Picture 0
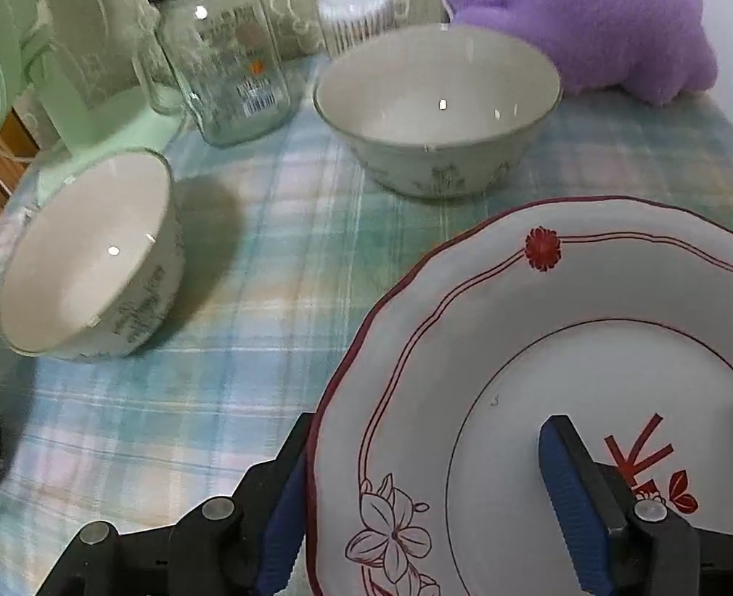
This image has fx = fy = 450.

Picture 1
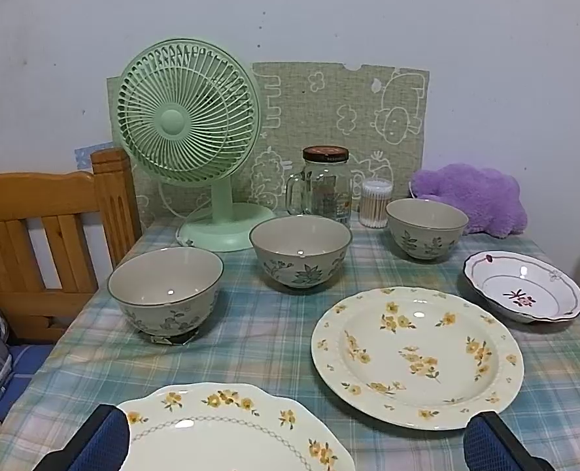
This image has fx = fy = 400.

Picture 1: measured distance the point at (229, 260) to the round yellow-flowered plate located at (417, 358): 0.31 m
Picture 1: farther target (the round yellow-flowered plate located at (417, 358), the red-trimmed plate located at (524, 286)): the red-trimmed plate
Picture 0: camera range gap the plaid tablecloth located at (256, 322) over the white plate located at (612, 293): 0.10 m
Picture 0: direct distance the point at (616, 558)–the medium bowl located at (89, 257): 0.28 m
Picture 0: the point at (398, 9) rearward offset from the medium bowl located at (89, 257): 0.10 m
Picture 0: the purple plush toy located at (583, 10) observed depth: 0.23 m
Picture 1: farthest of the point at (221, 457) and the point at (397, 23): the point at (397, 23)
